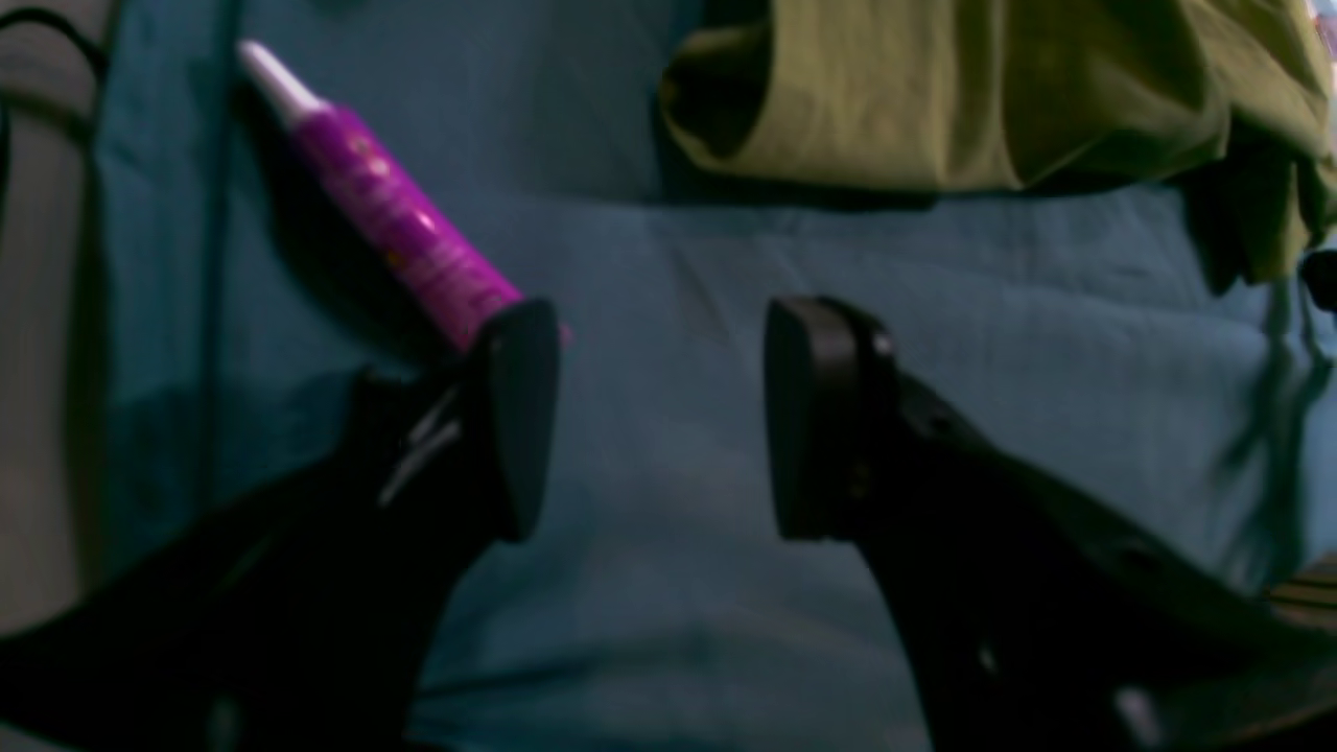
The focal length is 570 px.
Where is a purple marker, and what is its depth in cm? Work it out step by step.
Location: (443, 269)
Edges: (340, 208), (393, 159)
Apparent size = √((393 - 340)² + (208 - 159)²) = 72 px
True size ≈ 1.5 cm
Depth = focal length × true size / apparent size = 570 × 1.5 / 72 = 11.9 cm
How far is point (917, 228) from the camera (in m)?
0.212
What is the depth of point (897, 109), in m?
0.178
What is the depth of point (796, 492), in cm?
9.1
